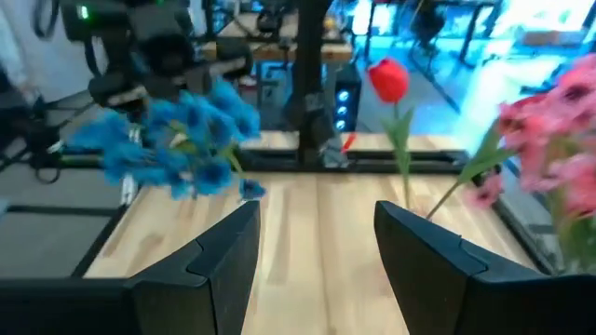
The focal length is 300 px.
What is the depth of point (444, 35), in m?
4.027
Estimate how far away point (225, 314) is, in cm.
6.8
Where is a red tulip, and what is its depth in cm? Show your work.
Pixel: (387, 74)
Endpoints: (381, 62), (400, 97)
Apparent size = sqrt((400 - 381)^2 + (97 - 62)^2) = 40 px
Physical size ≈ 4.2 cm
Depth = focal length * physical size / apparent size = 300 * 4.2 / 40 = 31.5 cm
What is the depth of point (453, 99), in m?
3.096
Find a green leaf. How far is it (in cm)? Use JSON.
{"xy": [477, 167], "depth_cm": 33.8}
